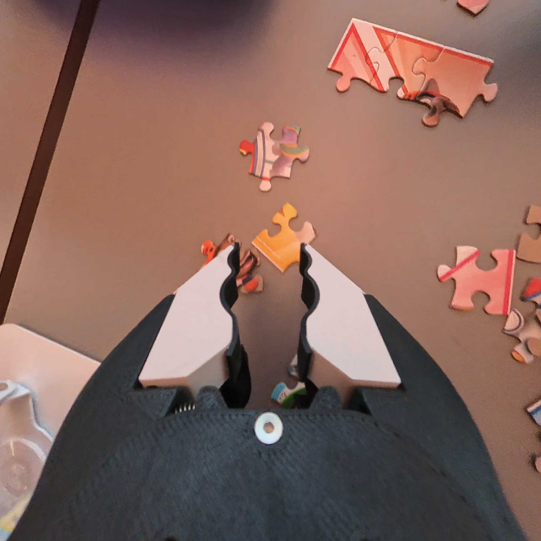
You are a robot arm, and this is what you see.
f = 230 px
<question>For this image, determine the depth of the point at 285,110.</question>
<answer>about 17.1 cm</answer>
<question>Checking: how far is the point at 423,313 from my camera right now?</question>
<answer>about 15.3 cm</answer>
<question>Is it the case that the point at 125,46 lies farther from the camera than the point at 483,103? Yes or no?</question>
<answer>yes</answer>
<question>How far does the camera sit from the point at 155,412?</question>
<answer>about 5.6 cm</answer>
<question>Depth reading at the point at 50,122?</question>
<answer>about 20.9 cm</answer>
